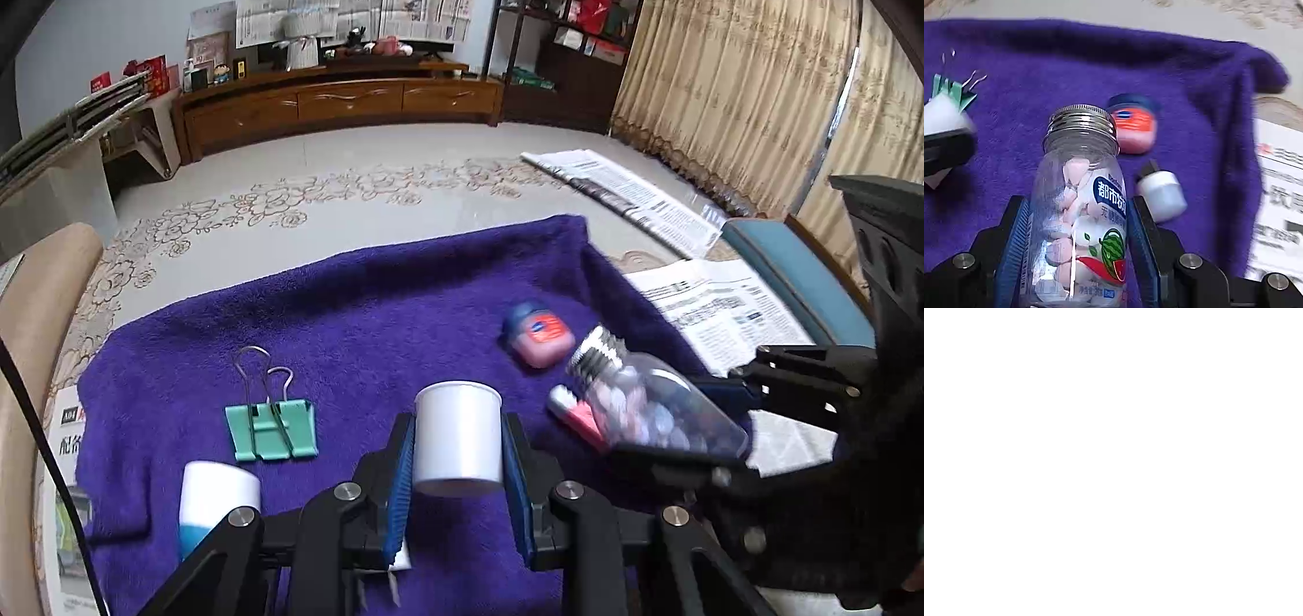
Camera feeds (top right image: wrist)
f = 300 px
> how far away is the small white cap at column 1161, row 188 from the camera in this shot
about 6.3in
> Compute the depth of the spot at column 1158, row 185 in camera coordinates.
about 6.3in
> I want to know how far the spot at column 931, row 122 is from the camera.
about 5.0in
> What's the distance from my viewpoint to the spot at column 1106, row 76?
about 9.3in
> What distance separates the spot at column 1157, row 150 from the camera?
about 7.8in
